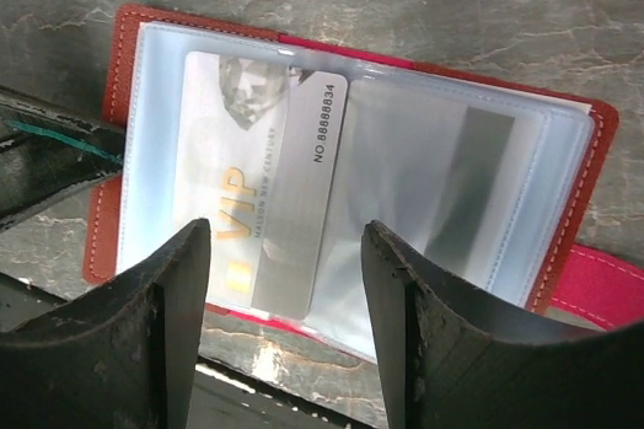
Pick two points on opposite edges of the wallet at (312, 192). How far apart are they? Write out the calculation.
Actual size ≈ 14.3 cm
Opposite edges: (126, 152), (569, 248)
Apparent size = sqrt((569 - 126)^2 + (248 - 152)^2) = 453 px
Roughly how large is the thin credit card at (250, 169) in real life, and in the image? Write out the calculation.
Actual size ≈ 8.7 cm
Opposite edges: (229, 305), (268, 63)
Apparent size = sqrt((268 - 229)^2 + (305 - 63)^2) = 245 px
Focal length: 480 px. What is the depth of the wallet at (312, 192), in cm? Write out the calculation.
Distance from the camera = focal length * actual size / apparent size = 480 * 14.3 / 453 = 15.2 cm
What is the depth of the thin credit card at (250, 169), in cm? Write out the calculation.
Distance from the camera = focal length * actual size / apparent size = 480 * 8.7 / 245 = 17.0 cm
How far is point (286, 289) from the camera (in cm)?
16.8
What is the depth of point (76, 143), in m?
0.162
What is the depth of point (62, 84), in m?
0.193
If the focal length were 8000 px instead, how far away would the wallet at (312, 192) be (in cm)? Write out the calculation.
Distance from the camera = focal length * actual size / apparent size = 8000 * 14.3 / 453 = 252.5 cm
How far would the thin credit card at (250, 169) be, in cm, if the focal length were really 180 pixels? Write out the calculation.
Distance from the camera = focal length * actual size / apparent size = 180 * 8.7 / 245 = 6.4 cm
